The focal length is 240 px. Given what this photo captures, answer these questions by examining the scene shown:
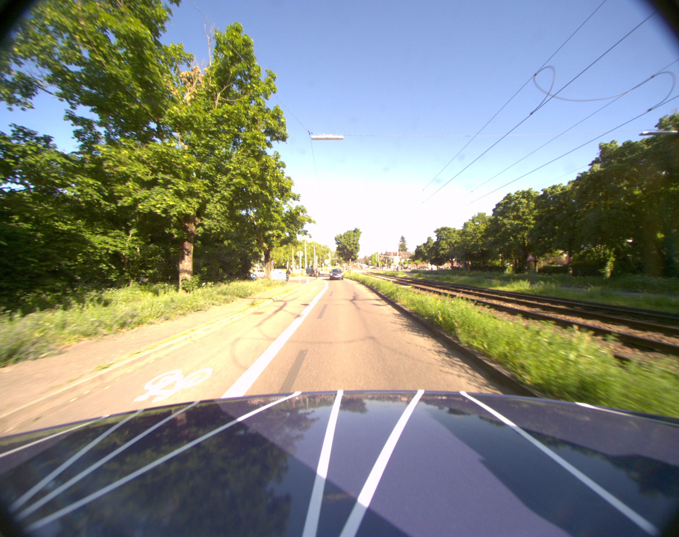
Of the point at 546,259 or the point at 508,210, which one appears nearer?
the point at 508,210

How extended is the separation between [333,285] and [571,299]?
1641 cm

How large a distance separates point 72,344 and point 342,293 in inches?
482

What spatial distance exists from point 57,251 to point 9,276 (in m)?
1.47

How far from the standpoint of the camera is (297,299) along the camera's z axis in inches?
522

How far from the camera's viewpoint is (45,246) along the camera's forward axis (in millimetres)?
8656

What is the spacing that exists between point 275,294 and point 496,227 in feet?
114

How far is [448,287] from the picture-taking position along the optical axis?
1978 cm

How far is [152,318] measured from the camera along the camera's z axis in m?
6.50

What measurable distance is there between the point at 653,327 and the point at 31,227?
19.4 metres

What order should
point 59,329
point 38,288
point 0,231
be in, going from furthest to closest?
1. point 38,288
2. point 0,231
3. point 59,329

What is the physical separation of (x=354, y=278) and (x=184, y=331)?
24.9 m

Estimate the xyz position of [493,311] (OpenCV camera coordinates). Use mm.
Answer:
(5883, 1544, 9182)

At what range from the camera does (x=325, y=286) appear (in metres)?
22.5

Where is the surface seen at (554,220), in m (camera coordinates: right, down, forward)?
(22.77, -5.41, 25.46)

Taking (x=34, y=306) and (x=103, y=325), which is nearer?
(x=103, y=325)

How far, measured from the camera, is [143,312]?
706cm

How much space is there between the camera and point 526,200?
105ft

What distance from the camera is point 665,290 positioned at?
1489cm

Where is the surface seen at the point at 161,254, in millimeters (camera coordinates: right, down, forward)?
(-9920, -916, 13168)

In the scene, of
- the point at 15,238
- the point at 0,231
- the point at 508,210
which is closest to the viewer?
the point at 0,231

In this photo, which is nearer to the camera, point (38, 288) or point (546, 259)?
point (38, 288)

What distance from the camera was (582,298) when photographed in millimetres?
10493
